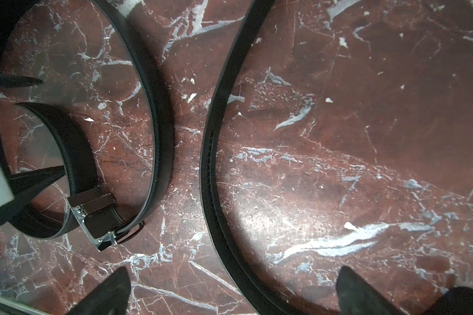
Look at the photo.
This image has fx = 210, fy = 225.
> I need the approach-axis distance from the fingertips to the belt at (4, 7).
23 centimetres
> Exercise: find the lateral displacement from the fingertips to the belt at (4, 7).
left 27 centimetres
> vertical offset of the belt at (4, 7) from the tool axis in the end effector's frame?
up 13 centimetres
